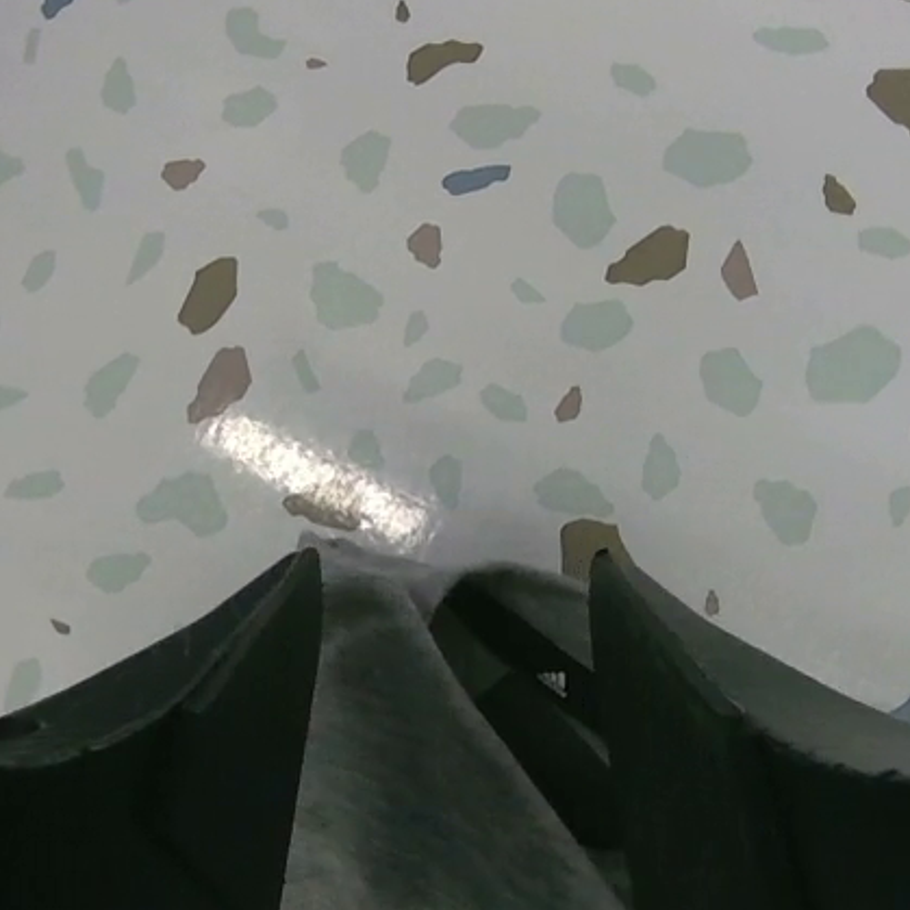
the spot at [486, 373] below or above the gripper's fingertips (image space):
above
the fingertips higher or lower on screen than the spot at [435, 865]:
higher
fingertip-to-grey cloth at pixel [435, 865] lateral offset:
left 0.003 m
